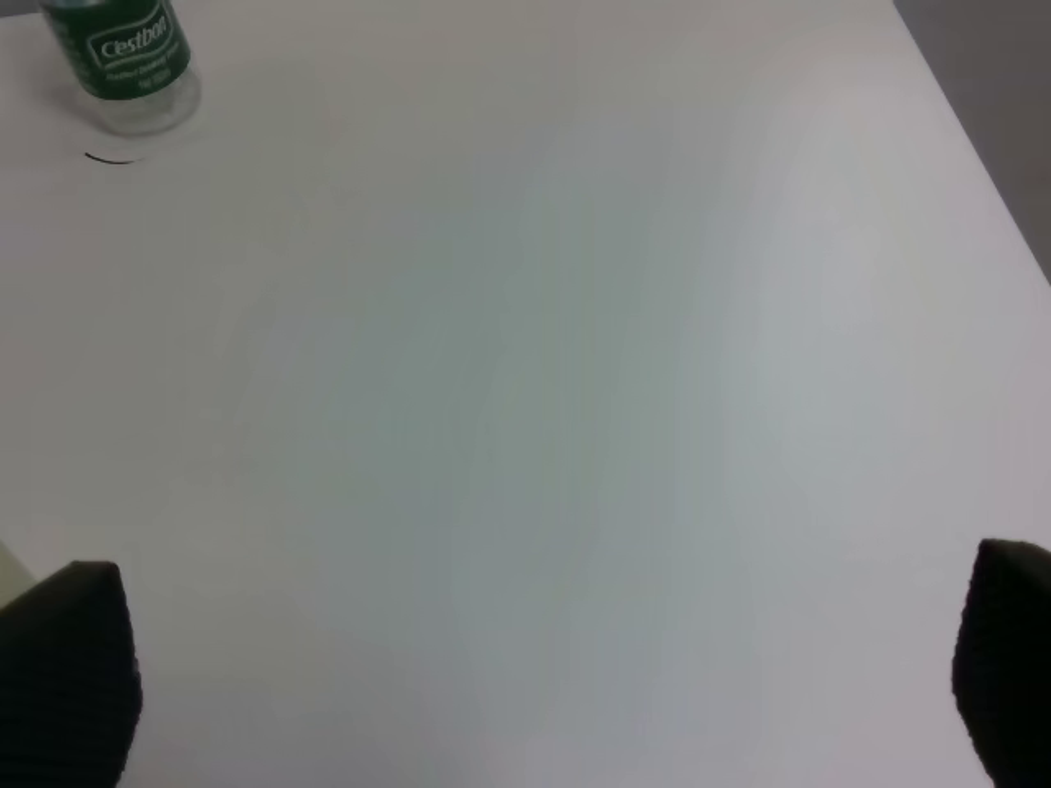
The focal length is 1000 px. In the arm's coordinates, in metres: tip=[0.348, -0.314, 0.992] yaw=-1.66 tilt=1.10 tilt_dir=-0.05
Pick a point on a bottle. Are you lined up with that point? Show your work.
Bottle: at (119, 59)
Spot straight below the gripper: below the picture
Gap right in the picture ≈ -0.187 m
Gap up in the picture ≈ 0.358 m
Picture right, in the arm's axes = (cos(yaw), sin(yaw)) = (cos(-1.66), sin(-1.66)) = (-0.089, -0.996)
Picture up, in the arm's axes = (-sin(yaw), cos(yaw)) = (0.996, -0.089)
Move = gap right · picture right + gap up · picture up = -0.187 · (-0.089, -0.996) + 0.358 · (0.996, -0.089) = (0.373, 0.154) m
Target = tip + move = (0.348, -0.314) + (0.373, 0.154) = (0.721, -0.160) m
Distance to move = √(0.373² + 0.154²) = 0.404 m
Lined up (within 0.02 m)? 0.404 ≥ 0.02, so no
